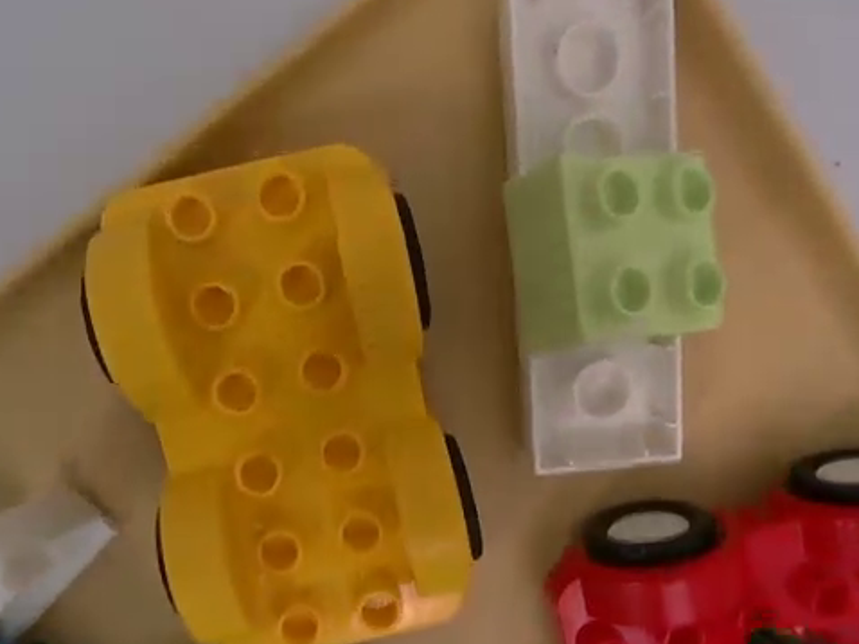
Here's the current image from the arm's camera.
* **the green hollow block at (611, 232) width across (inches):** 1.5
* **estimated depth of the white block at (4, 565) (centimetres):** 12.5
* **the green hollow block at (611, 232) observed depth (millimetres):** 127
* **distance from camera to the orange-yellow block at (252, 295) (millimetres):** 129
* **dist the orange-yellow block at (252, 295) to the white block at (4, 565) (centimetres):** 6.6
